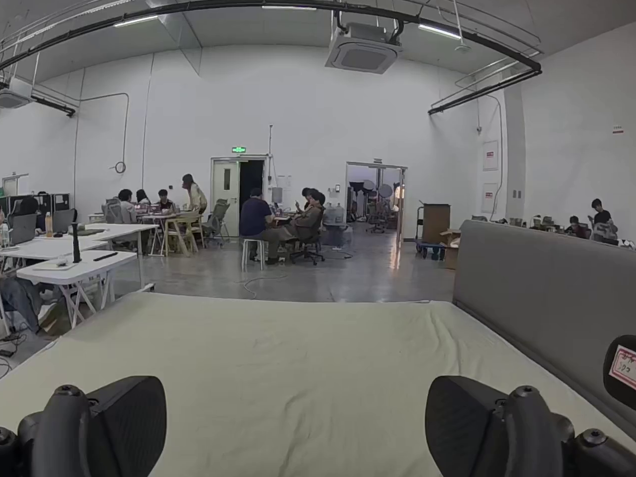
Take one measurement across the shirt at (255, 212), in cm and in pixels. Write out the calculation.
True size ~ 56.5 cm
Edges: (252, 235), (258, 198)
Apparent size = sqrt((258 - 252)**2 + (235 - 198)**2) = 37 px
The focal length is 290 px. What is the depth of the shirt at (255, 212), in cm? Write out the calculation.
Distance from the camera = focal length * true size / apparent size = 290 * 56.5 / 37 = 442.8 cm
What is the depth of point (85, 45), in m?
4.96
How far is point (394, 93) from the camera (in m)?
6.76
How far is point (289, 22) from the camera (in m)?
5.30
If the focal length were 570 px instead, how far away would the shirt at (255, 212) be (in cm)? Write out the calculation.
Distance from the camera = focal length * true size / apparent size = 570 * 56.5 / 37 = 870.4 cm
